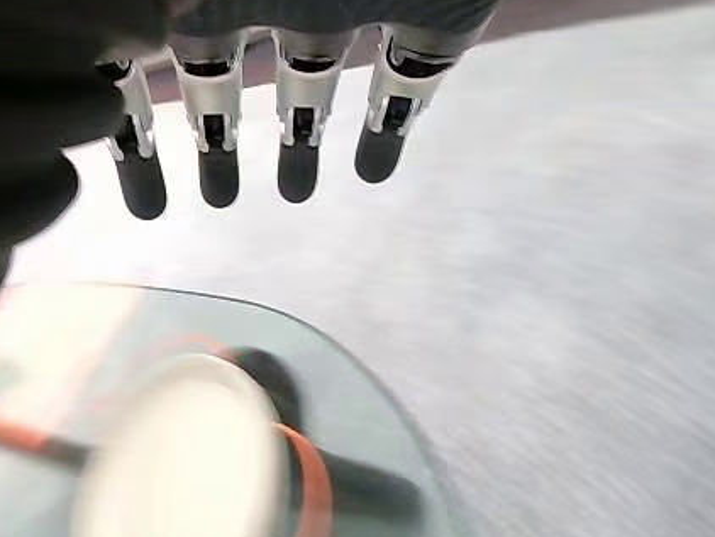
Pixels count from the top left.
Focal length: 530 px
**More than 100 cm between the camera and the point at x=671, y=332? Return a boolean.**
False

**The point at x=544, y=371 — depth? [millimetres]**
Roughly 714 mm.

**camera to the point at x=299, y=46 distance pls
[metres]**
Roughly 0.140 m.

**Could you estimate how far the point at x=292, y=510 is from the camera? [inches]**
Roughly 11.7 in.

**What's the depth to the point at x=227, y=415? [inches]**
Roughly 14.1 in.

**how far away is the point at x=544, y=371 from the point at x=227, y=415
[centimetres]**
Roughly 48.1 cm.

